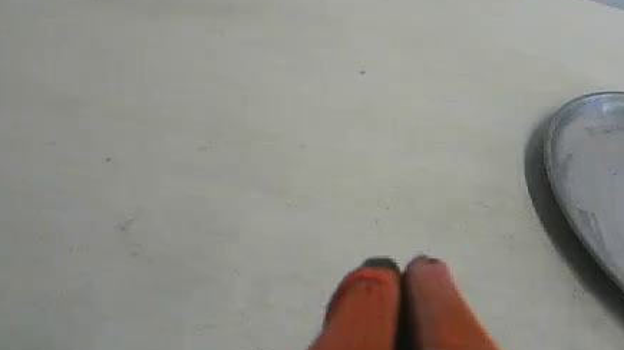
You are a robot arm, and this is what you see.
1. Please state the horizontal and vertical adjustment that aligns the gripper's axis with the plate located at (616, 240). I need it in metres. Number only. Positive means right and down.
[+0.131, +0.147]
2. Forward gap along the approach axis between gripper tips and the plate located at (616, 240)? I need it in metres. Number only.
0.277
